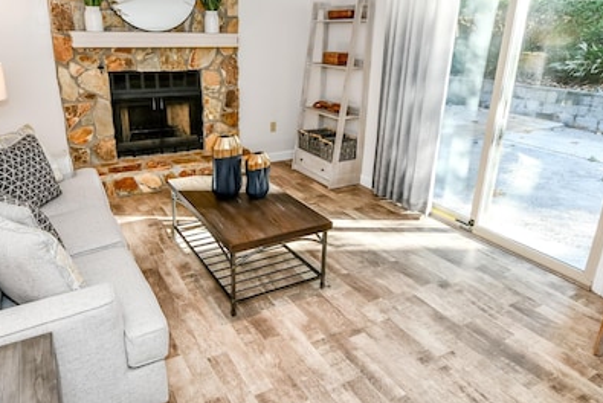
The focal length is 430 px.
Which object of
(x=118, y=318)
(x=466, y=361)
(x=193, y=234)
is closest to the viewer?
(x=118, y=318)

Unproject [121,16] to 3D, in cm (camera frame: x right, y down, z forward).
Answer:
(-159, -164, 360)

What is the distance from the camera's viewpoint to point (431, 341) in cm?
227

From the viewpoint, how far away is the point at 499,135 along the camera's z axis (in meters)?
3.12

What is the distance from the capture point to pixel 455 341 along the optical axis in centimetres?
228

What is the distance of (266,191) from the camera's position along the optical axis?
2728mm

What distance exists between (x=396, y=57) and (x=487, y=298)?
201cm

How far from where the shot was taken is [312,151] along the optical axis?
14.6 feet

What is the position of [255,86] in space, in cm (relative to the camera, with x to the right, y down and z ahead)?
(-51, -126, 457)

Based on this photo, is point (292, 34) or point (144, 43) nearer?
point (144, 43)

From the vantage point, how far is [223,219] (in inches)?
96.1

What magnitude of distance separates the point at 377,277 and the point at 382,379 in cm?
85

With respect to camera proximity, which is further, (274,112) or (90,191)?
(274,112)

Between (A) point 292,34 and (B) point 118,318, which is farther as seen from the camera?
(A) point 292,34

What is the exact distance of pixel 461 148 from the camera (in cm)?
350

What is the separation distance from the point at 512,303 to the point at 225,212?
174 cm

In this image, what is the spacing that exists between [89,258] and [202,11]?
113 inches

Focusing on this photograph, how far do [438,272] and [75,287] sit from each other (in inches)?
85.6

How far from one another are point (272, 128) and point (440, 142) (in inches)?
79.5

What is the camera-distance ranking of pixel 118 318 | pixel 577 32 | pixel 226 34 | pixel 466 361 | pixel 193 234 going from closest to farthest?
pixel 118 318, pixel 466 361, pixel 577 32, pixel 193 234, pixel 226 34

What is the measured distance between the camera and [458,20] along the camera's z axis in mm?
3193

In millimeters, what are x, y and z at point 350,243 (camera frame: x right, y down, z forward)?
(348, 295, 3208)

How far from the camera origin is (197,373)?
6.58 feet
